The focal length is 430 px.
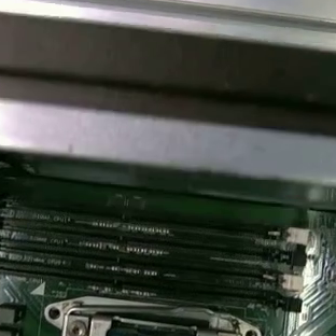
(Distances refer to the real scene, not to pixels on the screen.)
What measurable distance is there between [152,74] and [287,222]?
163 mm

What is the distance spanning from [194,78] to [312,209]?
0.17 metres

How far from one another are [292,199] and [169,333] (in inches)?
3.34

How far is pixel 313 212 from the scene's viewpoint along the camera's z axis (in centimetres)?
20.8

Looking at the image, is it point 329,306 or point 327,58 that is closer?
point 327,58

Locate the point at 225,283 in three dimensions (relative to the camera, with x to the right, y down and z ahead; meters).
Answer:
(0.028, 0.055, 0.200)

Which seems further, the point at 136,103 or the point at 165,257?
the point at 165,257

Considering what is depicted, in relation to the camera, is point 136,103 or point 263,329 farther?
point 263,329

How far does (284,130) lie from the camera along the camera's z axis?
0.06 meters

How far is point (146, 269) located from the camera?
0.659ft

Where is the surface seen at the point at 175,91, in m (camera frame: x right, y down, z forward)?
(0.001, -0.010, 0.058)

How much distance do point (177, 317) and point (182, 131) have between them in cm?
15.8

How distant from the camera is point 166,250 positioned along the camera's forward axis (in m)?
0.20

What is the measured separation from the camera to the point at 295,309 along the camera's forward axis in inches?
7.30

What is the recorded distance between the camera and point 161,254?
0.20 meters

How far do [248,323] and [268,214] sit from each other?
0.05m

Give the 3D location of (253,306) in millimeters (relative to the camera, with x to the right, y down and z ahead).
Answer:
(41, 67, 201)

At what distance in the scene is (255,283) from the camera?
0.20m

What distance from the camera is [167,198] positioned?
0.21 meters

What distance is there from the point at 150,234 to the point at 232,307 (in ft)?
0.17

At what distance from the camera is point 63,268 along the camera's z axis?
0.658 feet
